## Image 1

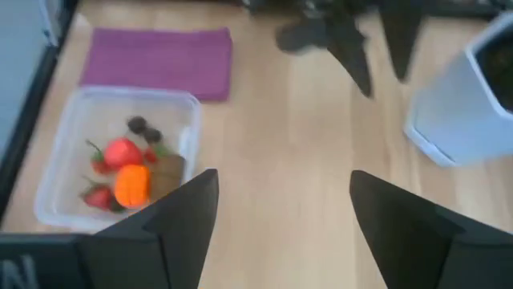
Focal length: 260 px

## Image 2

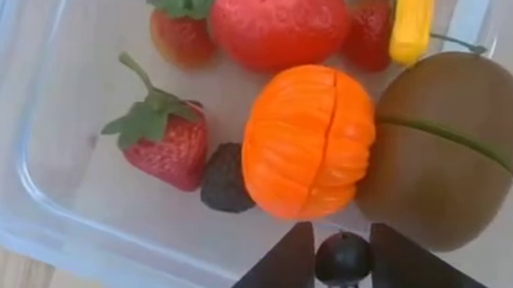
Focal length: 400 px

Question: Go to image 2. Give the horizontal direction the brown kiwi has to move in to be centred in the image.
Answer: left

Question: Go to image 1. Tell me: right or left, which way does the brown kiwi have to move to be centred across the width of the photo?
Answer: right

